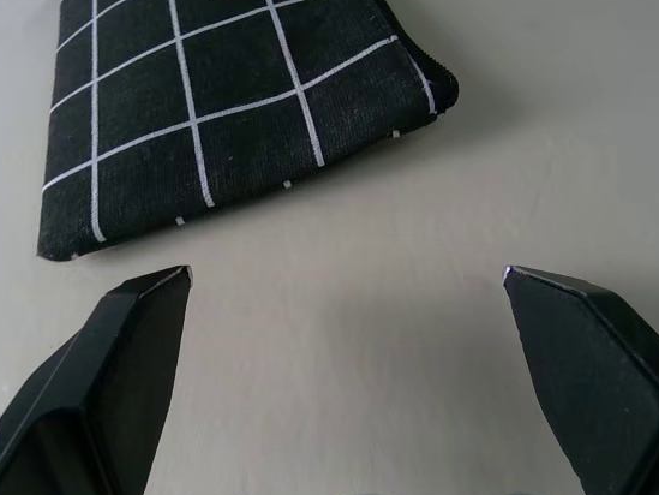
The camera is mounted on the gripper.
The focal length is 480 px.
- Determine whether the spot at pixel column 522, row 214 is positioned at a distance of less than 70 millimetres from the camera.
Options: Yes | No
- No
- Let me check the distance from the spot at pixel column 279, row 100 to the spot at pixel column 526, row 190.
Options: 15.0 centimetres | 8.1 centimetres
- 8.1 centimetres
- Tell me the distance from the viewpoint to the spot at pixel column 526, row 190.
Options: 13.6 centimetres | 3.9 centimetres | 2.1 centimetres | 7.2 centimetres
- 13.6 centimetres
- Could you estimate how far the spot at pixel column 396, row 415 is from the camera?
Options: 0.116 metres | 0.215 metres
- 0.116 metres
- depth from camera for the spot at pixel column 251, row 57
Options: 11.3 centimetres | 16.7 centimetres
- 16.7 centimetres
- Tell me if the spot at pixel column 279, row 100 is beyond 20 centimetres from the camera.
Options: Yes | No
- No
